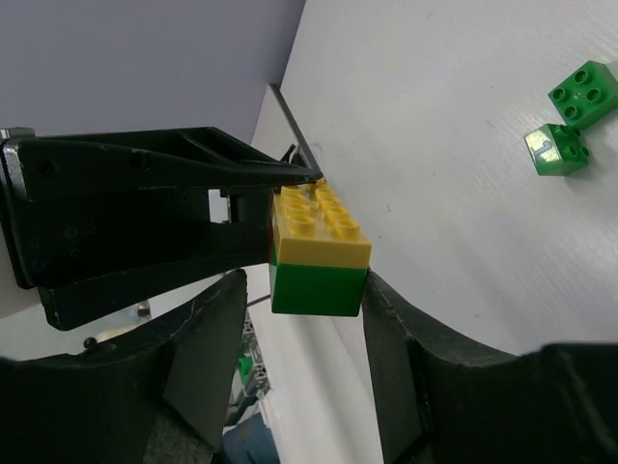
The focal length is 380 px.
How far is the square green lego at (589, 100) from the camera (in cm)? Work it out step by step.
Physical size ~ 3.5 cm
Edge pixels: (572, 74), (601, 117)
Apparent size = sqrt((601 - 572)**2 + (117 - 74)**2) = 52 px
Depth = focal length * physical size / apparent size = 380 * 3.5 / 52 = 25.6 cm
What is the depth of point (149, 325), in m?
0.090
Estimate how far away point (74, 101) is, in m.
0.667
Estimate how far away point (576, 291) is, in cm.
27.7
